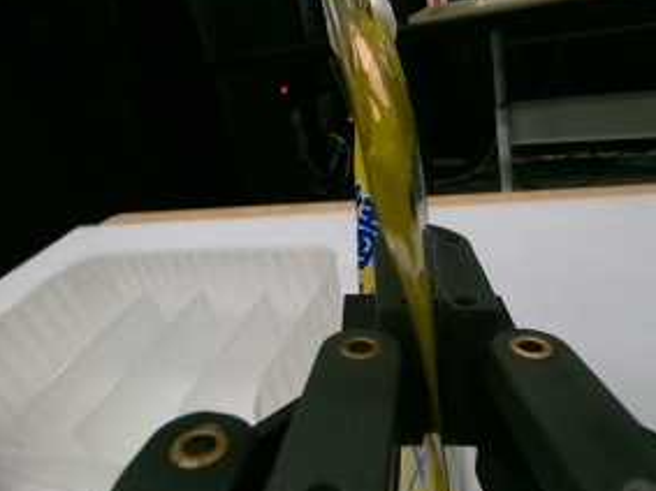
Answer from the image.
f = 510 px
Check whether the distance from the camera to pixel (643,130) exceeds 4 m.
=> no
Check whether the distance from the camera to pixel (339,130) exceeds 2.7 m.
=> no
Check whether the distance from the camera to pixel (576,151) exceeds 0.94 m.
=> yes
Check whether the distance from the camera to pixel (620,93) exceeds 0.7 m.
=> yes
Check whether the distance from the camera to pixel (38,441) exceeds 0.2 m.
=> yes
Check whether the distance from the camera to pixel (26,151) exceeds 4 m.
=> no
